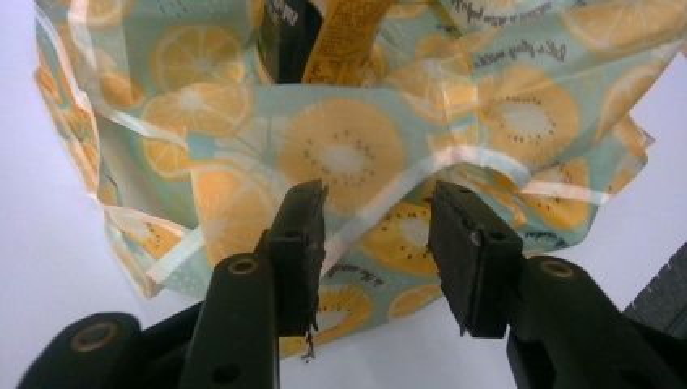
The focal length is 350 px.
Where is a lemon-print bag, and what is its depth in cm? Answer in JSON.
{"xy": [506, 83], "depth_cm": 14.8}
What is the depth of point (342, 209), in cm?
13.0
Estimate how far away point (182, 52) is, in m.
0.176
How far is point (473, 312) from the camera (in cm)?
8.0
